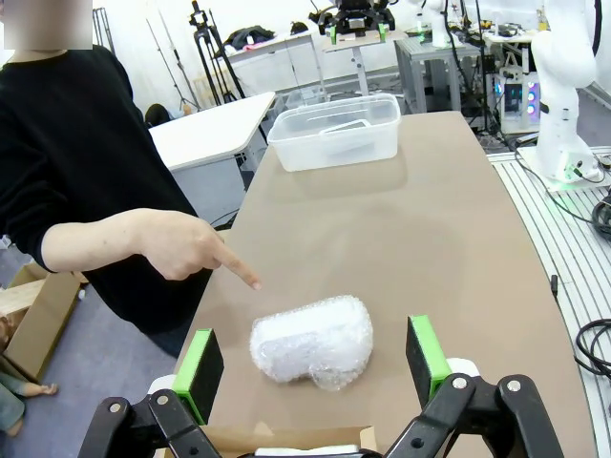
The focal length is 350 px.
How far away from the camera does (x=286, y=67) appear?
3.99 meters

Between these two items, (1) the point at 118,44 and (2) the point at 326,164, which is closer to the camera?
(2) the point at 326,164

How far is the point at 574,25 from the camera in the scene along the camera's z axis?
19.81 inches

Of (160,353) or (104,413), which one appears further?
(160,353)

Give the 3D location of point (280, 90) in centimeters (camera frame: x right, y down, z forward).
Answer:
(-35.9, -186.7, 421.2)

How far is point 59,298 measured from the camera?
2019 millimetres

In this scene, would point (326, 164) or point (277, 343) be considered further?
point (326, 164)

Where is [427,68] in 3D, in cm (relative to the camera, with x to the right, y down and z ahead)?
(101.4, -141.6, 260.1)

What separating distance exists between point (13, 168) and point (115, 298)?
0.37 m

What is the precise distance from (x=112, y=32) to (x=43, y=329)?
3.94 m

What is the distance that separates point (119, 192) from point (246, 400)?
0.42 m

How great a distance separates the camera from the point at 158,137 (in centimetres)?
149.3

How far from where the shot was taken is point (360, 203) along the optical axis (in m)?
0.71

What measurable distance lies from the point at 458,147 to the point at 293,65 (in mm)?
3747

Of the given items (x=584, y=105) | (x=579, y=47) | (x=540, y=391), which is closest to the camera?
(x=540, y=391)

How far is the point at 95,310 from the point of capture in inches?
82.43

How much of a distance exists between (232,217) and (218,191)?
32.9 cm

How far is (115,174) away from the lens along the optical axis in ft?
1.80

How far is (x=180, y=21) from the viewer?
359.8 centimetres

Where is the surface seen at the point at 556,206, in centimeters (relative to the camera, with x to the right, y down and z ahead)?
(63.9, -7.2, 73.2)

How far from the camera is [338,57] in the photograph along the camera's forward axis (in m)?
3.89

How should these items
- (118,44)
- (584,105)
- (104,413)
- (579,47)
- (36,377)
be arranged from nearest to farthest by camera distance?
(104,413) → (579,47) → (36,377) → (584,105) → (118,44)

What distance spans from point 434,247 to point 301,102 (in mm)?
3572
